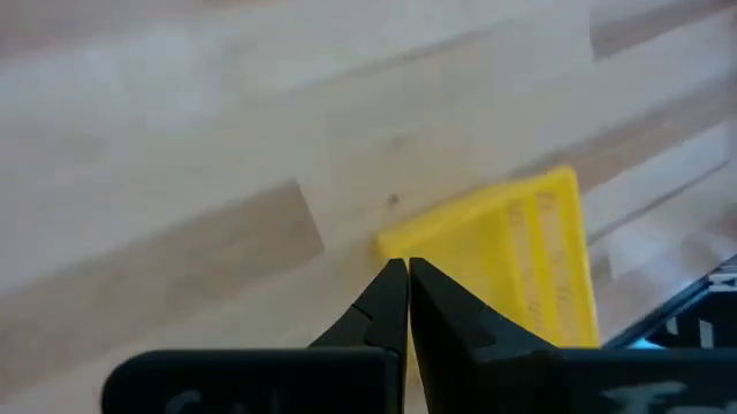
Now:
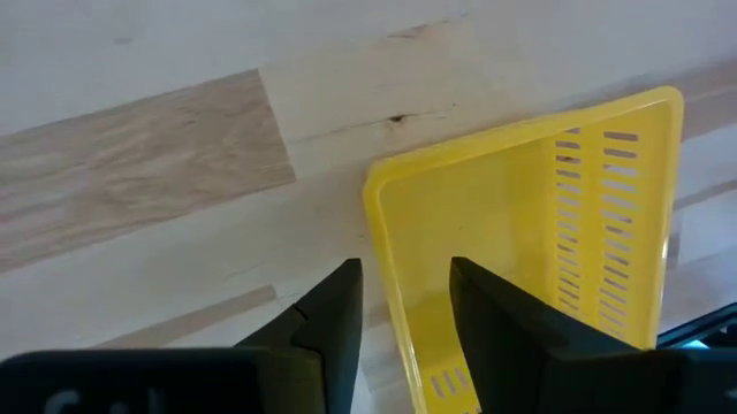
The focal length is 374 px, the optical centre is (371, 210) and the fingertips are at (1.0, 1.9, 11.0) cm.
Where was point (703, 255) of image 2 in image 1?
[628, 270]
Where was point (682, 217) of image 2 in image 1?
[606, 243]
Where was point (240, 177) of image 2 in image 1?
[288, 253]
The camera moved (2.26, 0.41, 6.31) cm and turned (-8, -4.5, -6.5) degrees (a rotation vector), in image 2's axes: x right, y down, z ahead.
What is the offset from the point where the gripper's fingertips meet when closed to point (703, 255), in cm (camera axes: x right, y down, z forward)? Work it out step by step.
In image 1: (628, 270)
Lens distortion: small
With the camera's turn undone = (628, 270) rotated by (8, 4.5, 6.5) degrees = (662, 251)
Parallax in x = 662 - 703 = -41 px
Pixels from centre = 662 - 371 = 291 px
Depth = (focal length * move right - pixels from centre * move ahead) / parallax = (374 * 2.26 - 291 * 6.31) / (-41) = (845.24 - 1836.21) / (-41) = -990.97 / (-41) = 24.2 cm
Right of the camera: about 21.7 cm
Down from the camera: about 3.0 cm
From the fingertips = (right, down, depth) - fingertips = (21.7, 3.0, 24.2) - (1.0, 1.9, 11.0) = (20.7, 1.1, 13.2) cm
Between the fingers? no
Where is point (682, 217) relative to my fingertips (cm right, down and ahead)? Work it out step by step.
In image 1: (606, 243)
Lens distortion: small
With the camera's turn undone = (606, 243) rotated by (8, 4.5, 6.5) degrees = (644, 220)
Parallax in x = 644 - 682 = -38 px
Pixels from centre = 644 - 371 = 273 px
Depth = (focal length * move right - pixels from centre * move ahead) / parallax = (374 * 2.26 - 273 * 6.31) / (-38) = (845.24 - 1722.63) / (-38) = -877.39 / (-38) = 23.1 cm
Right of the camera: about 19.5 cm
Down from the camera: about 0.4 cm
From the fingertips = (right, down, depth) - fingertips = (19.5, 0.4, 23.1) - (1.0, 1.9, 11.0) = (18.5, -1.5, 12.1) cm
Between the fingers? no
